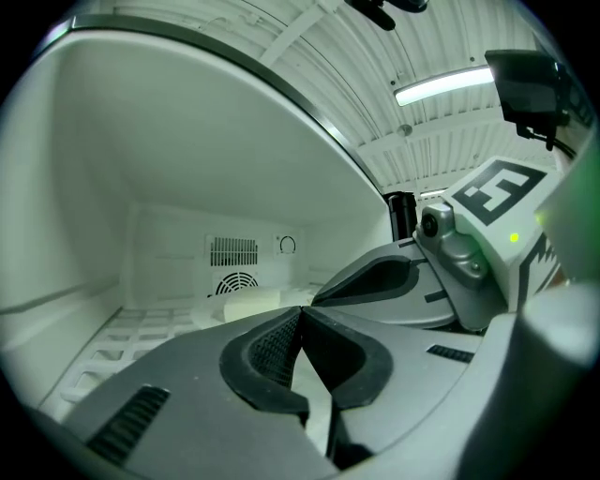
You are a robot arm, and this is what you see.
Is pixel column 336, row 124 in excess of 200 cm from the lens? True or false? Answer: True
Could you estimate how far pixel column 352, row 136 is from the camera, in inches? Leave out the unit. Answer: 117.4
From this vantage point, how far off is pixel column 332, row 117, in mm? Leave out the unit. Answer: 2507
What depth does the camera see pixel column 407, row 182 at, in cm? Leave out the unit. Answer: 470.1
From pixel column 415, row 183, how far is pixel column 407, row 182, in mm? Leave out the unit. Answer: 341
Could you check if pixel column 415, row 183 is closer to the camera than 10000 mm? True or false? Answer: True
